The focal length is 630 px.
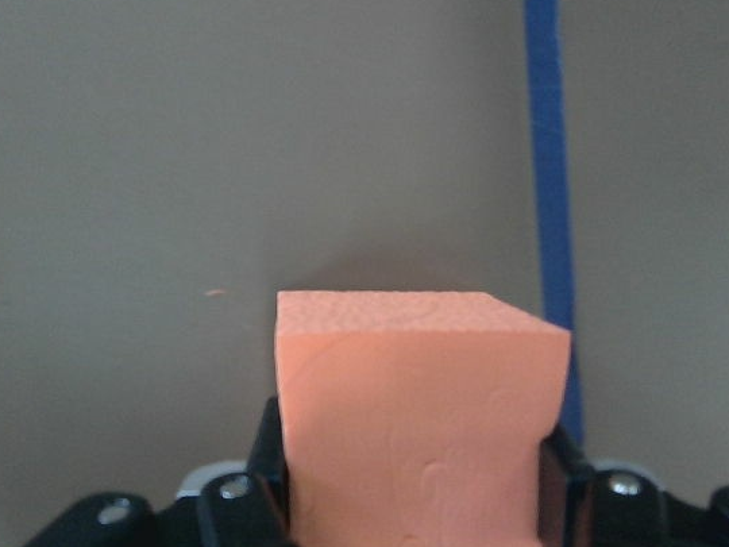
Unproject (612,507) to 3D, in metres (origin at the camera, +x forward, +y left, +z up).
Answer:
(0.103, -0.041, -0.038)

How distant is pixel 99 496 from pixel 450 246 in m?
0.124

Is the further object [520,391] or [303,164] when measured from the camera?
[303,164]

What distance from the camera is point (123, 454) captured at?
205 mm

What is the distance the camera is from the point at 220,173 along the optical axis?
19.6cm

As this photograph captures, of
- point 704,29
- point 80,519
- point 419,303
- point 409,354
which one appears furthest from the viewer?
point 704,29

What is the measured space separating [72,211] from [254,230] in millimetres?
58

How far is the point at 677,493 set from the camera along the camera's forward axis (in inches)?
7.96

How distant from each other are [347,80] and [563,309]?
3.84 inches

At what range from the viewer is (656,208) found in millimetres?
195

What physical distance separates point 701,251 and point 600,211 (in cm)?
3.4

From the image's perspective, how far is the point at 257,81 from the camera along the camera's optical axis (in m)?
0.193

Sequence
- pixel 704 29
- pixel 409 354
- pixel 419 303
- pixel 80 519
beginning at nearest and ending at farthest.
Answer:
pixel 80 519, pixel 409 354, pixel 419 303, pixel 704 29

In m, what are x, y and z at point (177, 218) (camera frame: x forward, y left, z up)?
(0.198, 0.059, 0.017)

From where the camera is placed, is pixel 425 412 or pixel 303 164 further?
pixel 303 164

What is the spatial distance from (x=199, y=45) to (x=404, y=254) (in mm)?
90

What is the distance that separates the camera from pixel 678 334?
0.198 m

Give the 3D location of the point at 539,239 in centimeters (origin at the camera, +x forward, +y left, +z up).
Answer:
(19.6, -5.4, 1.0)

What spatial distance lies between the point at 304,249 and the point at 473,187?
0.056 meters

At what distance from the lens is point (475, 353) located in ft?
0.414

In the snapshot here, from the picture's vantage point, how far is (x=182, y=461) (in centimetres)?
20.5

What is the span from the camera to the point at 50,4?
19.2 cm

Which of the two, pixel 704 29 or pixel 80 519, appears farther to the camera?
pixel 704 29
